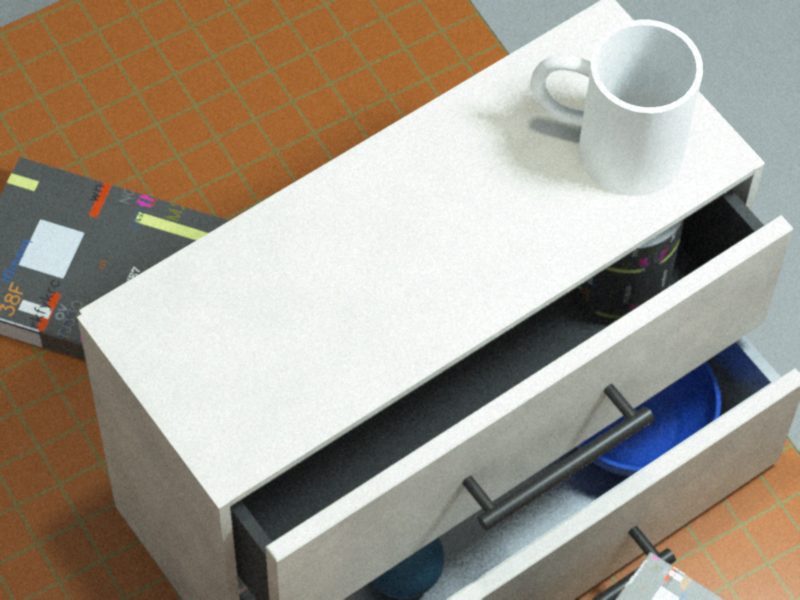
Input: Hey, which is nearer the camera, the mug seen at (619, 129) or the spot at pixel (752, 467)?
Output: mug seen at (619, 129)
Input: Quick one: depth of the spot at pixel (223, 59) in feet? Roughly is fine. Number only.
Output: 7
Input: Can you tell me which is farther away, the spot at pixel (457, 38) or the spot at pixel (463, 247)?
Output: spot at pixel (457, 38)
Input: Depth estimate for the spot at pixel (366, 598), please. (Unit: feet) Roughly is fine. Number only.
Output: 6
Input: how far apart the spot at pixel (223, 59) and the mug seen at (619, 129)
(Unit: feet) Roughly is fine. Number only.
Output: 2
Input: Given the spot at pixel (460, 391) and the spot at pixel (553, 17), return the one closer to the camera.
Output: spot at pixel (460, 391)
